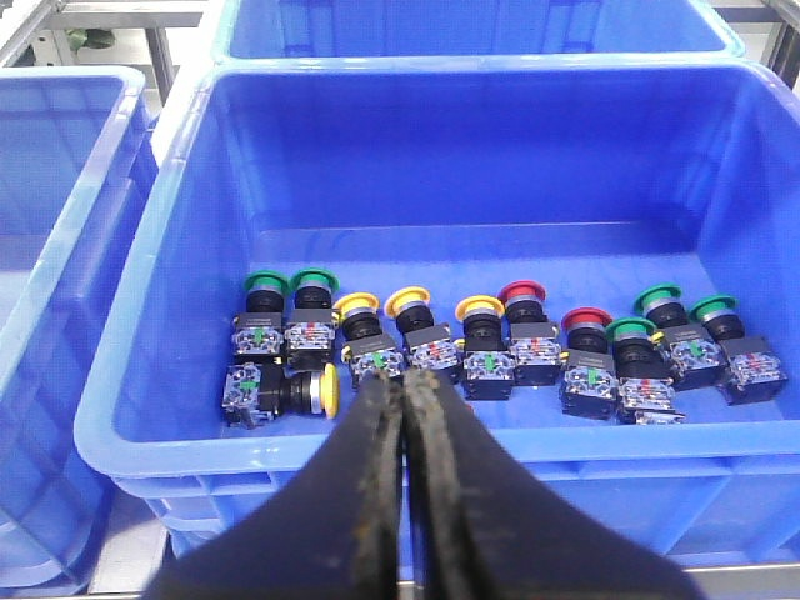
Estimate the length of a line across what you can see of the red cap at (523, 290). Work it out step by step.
Physical span ≈ 3.5 cm
Edge pixels: (499, 292), (544, 289)
Apparent span = √((544 − 499)² + (292 − 289)²) = 45 px
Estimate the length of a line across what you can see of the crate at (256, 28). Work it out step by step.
Physical span ≈ 42.0 cm
Edge pixels: (219, 30), (726, 25)
Apparent span = √((726 − 219)² + (30 − 25)²) = 507 px
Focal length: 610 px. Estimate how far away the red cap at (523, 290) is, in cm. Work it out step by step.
Depth = focal length × physical span / apparent span = 610 × 3.5 / 45 = 47.4 cm
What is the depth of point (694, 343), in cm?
44.9
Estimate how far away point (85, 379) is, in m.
0.347
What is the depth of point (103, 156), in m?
0.382
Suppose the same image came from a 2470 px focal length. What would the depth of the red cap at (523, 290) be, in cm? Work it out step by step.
Depth = focal length × physical span / apparent span = 2470 × 3.5 / 45 = 192.1 cm
